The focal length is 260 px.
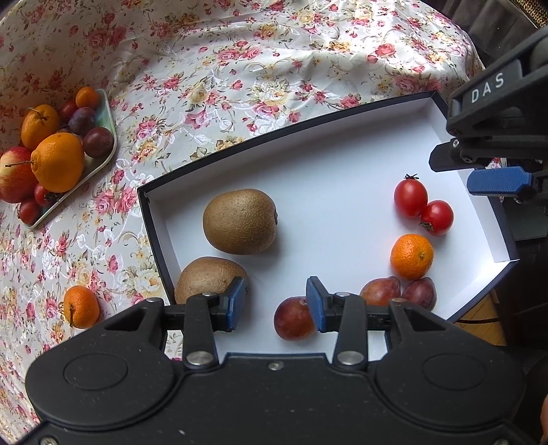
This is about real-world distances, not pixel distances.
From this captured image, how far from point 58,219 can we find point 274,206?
0.260 m

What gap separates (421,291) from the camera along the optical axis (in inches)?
7.24

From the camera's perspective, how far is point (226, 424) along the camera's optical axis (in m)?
0.039

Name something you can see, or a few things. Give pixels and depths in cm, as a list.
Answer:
- kiwi (206, 277): 16.6 cm
- heaped tray (107, 121): 24.5 cm
- plum (294, 318): 17.7 cm
- loose mandarin (81, 306): 17.5 cm
- white box (343, 151): 23.5 cm

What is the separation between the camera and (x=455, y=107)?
0.077 m

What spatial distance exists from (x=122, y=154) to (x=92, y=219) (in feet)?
0.257

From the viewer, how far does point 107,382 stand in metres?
0.042

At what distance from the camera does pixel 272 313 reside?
0.204 m

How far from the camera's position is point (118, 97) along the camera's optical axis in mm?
265

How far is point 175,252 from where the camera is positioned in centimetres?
21.2

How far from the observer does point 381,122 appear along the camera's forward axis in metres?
0.241

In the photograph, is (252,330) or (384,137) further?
(384,137)

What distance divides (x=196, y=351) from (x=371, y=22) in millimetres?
386

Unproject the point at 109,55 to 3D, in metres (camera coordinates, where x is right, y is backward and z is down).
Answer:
(-0.223, -0.232, -0.224)

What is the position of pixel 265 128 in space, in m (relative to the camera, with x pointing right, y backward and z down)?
(-0.011, -0.241, -0.094)

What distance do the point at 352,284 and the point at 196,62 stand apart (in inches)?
12.52

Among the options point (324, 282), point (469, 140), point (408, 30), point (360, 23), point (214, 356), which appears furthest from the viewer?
point (360, 23)

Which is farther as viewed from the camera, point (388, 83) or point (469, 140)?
point (388, 83)
